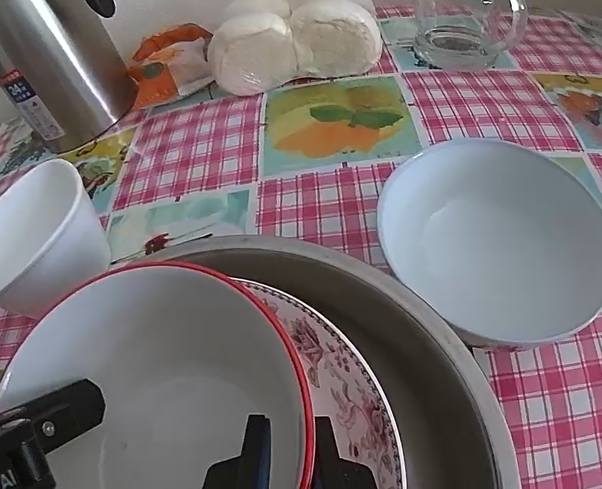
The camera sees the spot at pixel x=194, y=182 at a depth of 30.5 cm.
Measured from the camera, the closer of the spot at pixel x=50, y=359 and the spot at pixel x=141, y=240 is the spot at pixel x=50, y=359.
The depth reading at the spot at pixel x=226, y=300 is 12.5 cm.
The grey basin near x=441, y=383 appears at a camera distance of 13.1 cm.
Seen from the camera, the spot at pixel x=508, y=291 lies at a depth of 17.9 cm.
